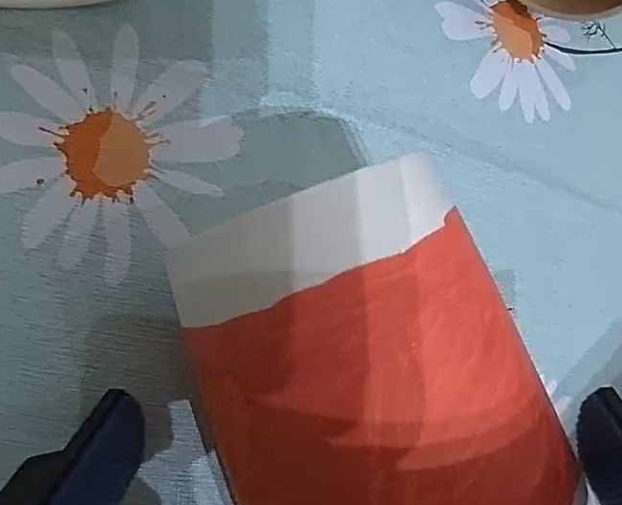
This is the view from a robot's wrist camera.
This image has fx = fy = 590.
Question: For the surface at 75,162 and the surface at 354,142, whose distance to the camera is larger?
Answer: Farther: the surface at 354,142

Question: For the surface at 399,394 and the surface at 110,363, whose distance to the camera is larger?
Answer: Farther: the surface at 110,363

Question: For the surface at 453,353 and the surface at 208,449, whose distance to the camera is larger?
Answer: Farther: the surface at 208,449

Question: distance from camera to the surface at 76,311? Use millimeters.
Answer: 117mm from the camera.

